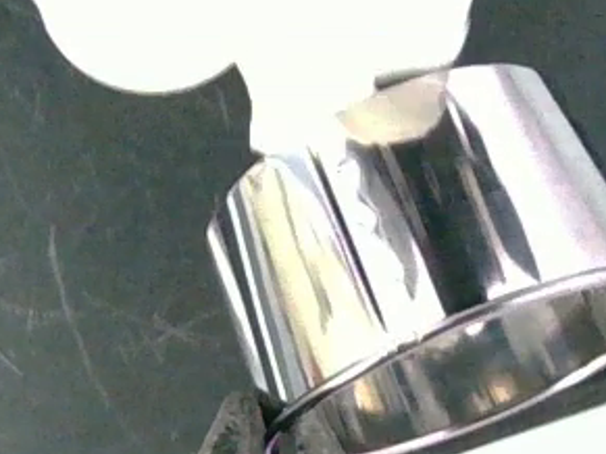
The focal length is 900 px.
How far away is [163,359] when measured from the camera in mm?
252

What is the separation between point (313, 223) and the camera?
0.125 metres

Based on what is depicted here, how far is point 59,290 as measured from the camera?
0.250 m

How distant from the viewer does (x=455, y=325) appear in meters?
0.114

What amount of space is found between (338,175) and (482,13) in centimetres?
12.8

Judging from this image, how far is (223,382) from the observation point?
0.829 feet

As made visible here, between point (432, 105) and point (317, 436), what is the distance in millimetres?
48

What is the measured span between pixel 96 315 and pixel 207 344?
3.2cm

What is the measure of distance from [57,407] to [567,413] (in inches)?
5.59

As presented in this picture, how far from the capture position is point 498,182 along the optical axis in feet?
0.401

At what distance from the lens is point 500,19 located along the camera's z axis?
237mm

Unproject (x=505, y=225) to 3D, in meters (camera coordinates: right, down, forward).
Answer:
(0.026, 0.000, 0.119)

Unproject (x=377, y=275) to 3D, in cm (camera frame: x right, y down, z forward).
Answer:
(1.0, 0.7, 11.8)

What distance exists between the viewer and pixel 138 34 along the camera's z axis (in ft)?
0.766

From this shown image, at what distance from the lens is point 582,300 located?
14.9 centimetres

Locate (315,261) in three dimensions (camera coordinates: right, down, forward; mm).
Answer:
(2, 5, 123)
